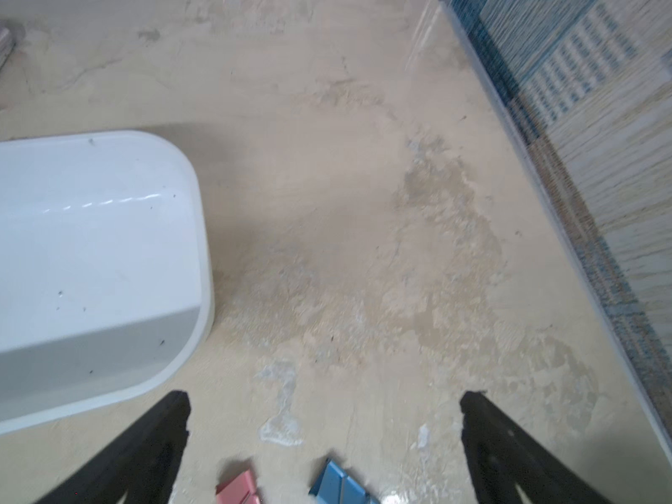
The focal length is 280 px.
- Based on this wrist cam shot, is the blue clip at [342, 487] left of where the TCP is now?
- No.
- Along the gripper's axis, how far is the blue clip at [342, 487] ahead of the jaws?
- Roughly 5.2 cm.
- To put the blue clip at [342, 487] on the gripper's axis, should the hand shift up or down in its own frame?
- Down.
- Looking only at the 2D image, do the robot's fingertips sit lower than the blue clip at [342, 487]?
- No.
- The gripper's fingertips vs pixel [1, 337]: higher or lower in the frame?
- Lower.
